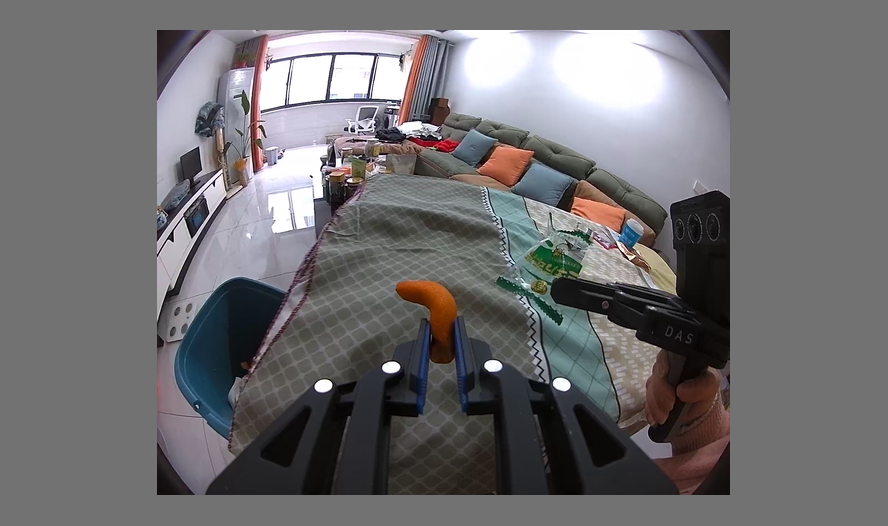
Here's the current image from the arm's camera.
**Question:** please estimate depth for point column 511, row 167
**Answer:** About 171.7 centimetres.

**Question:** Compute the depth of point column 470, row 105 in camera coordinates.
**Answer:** About 255.3 centimetres.

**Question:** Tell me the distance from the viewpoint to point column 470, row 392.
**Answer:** About 7.0 centimetres.

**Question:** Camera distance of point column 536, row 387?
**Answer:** About 7.1 centimetres.

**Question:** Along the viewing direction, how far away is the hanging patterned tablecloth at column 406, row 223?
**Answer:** About 26.8 centimetres.

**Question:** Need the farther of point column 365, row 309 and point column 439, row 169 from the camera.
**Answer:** Point column 439, row 169.

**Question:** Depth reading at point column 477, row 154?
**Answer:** About 200.6 centimetres.

